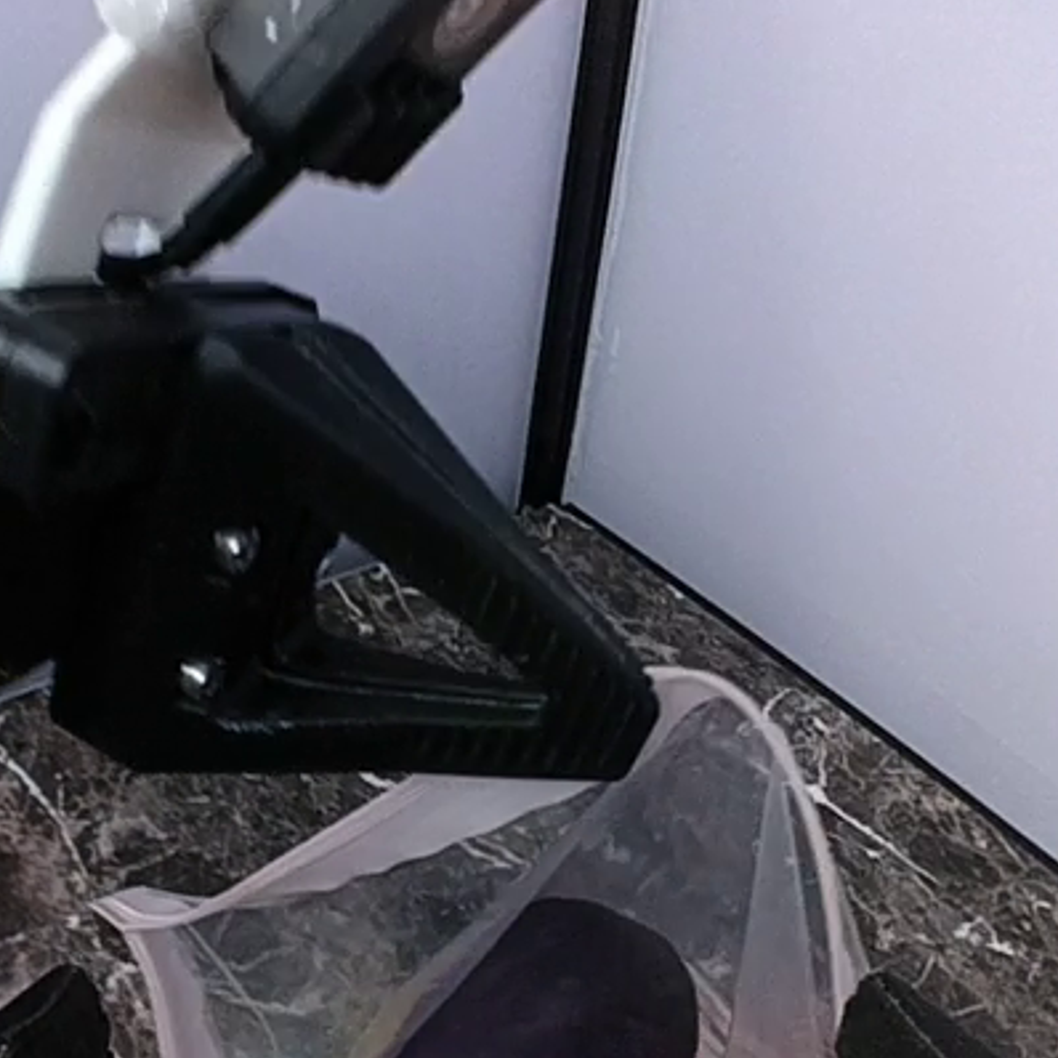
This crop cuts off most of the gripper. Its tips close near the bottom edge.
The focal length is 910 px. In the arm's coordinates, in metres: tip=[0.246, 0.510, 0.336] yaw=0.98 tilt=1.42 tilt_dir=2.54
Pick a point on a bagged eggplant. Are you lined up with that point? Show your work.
Bagged eggplant: at (538, 1035)
Where the gripper would land if lowered straight down: below the picture
Gap right in the picture ~ 0.024 m
Gap up in the picture ~ 0.052 m
Picture right, in the arm's axes = (cos(yaw), sin(yaw)) = (cos(0.98), sin(0.98)) = (0.557, 0.830)
Picture up, in the arm's axes = (-sin(yaw), cos(yaw)) = (-0.830, 0.557)
Move = gap right * picture right + gap up * picture up = 0.024 * (0.557, 0.830) + 0.052 * (-0.830, 0.557) = (-0.030, 0.049) m
Target = tip + move = (0.246, 0.510) + (-0.030, 0.049) = (0.216, 0.559) m
Length of the move = sqrt((-0.030)**2 + 0.049**2) = 0.057 m
Lined up (within 0.02 m)? 0.057 >= 0.02, so no
